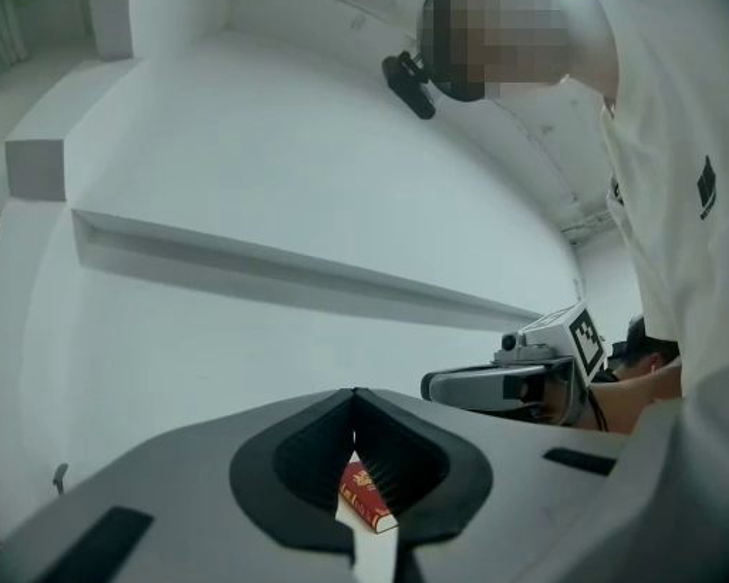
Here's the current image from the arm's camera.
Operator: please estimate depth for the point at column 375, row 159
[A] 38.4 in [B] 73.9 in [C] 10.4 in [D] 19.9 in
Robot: A
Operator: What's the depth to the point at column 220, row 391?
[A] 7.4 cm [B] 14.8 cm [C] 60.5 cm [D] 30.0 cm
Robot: C
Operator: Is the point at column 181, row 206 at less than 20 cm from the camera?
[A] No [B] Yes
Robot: A
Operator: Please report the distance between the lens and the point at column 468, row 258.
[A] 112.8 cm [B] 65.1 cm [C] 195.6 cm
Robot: A
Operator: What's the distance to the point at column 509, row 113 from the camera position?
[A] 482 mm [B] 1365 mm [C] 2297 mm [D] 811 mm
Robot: B
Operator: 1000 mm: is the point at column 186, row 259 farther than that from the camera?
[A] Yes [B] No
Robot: B
